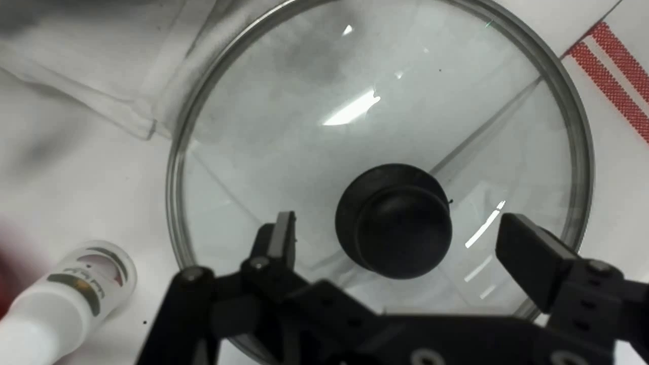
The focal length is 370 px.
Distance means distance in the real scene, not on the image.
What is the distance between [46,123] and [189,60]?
0.093m

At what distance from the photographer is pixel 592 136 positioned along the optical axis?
8.90 inches

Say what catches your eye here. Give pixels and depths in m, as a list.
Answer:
- small white bottle [75,299]: 0.181 m
- lid [374,146]: 0.221 m

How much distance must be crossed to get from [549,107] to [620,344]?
0.612 ft

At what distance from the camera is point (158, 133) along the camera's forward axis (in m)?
0.218

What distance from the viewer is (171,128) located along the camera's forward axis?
0.712 feet

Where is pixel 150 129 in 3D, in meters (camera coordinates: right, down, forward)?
(-0.102, -0.032, 0.218)

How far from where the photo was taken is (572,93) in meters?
0.213

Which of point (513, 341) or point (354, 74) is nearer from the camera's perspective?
point (513, 341)

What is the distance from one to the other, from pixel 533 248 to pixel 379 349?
0.088 meters

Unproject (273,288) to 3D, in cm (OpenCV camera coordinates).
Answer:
(-1.4, 2.9, 10.4)

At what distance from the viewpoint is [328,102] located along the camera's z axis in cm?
21.5

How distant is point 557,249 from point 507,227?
0.084ft

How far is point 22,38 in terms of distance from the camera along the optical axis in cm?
19.4

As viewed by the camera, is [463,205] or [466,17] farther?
[463,205]

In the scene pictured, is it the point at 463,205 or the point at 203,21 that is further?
the point at 463,205

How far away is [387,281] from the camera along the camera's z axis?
9.41 inches

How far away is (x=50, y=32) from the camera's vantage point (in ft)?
0.645
